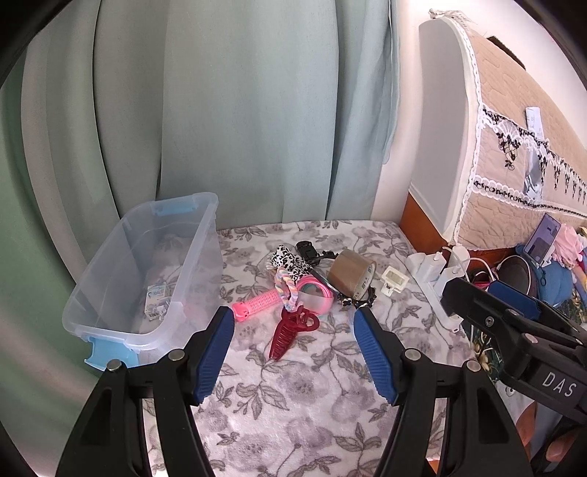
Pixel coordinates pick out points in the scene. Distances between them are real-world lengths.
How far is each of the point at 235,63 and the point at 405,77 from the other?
0.353 meters

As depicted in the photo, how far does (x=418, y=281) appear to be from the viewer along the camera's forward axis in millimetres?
402

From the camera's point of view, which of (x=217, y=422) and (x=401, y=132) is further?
(x=401, y=132)

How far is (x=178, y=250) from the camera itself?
47.2 centimetres

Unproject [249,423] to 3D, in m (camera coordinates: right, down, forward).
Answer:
(-0.057, 0.234, 0.236)

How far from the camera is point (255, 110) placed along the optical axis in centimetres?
34.7

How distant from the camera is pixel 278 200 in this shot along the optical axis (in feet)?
1.678

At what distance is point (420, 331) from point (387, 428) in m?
0.178

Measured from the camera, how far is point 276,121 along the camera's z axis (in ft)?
1.220

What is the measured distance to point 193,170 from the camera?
39.8 cm

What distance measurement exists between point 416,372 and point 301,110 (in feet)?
1.342

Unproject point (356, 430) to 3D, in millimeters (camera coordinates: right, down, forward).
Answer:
(86, 239, 221)

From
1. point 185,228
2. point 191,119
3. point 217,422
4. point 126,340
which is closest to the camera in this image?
point 126,340

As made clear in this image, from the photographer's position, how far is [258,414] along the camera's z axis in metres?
0.248

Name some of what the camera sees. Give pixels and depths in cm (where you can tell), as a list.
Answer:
- white clip [393,280]: 39.1 cm
- pink roller [257,303]: 37.1 cm
- pastel scrunchie [286,286]
- brown tape roll [350,273]: 34.5 cm
- clear plastic bin [110,322]
- small packet [155,299]: 36.9 cm

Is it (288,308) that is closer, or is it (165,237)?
(288,308)

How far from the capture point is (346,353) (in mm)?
314

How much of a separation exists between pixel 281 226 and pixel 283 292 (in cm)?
21.9
